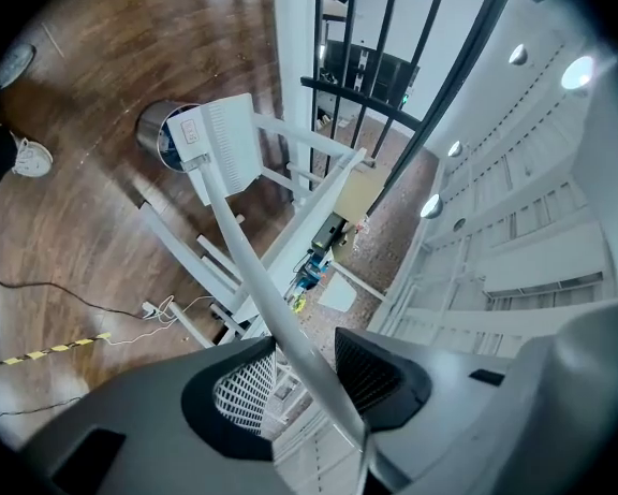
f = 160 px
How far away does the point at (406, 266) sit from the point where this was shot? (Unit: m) ~3.488 m.
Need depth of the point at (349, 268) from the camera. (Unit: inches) ~140.3 in.
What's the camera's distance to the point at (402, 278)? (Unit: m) ~3.366 m.
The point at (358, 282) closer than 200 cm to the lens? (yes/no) No.
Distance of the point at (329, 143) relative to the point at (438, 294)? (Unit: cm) ~327.3 cm.
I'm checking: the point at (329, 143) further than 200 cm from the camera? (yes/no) No.
